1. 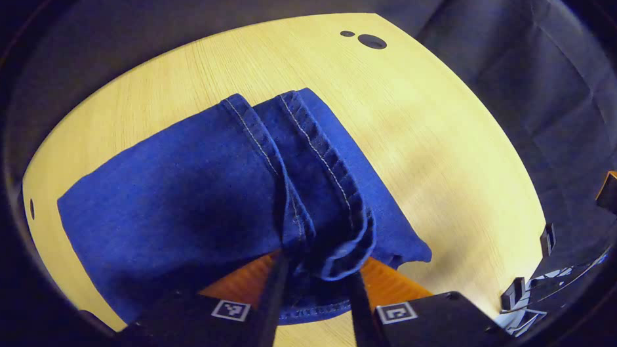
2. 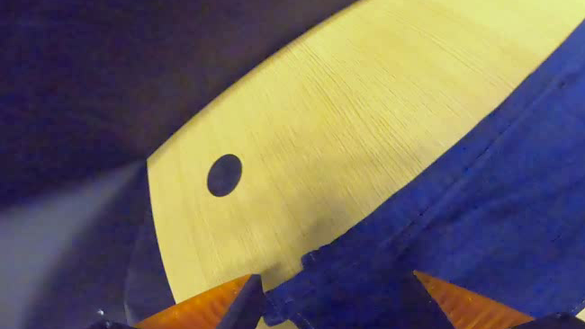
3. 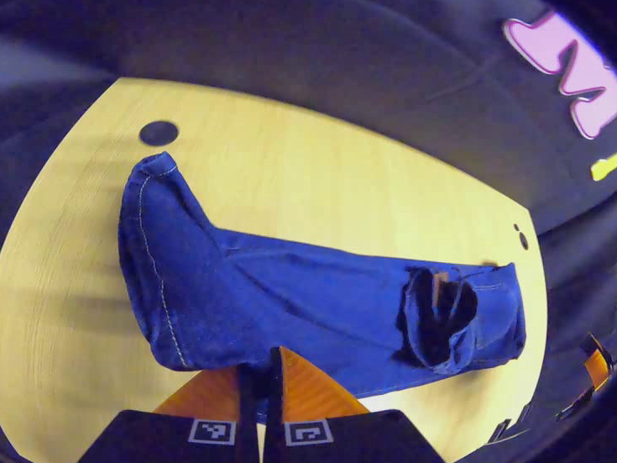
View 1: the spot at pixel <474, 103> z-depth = 0.278 m
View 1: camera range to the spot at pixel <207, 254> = 0.139 m
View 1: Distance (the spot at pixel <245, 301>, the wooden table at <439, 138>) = 0.283 m
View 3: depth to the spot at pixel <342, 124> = 0.409 m
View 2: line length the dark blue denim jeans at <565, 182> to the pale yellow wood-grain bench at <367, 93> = 0.205 m
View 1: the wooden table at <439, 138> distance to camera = 0.235 m
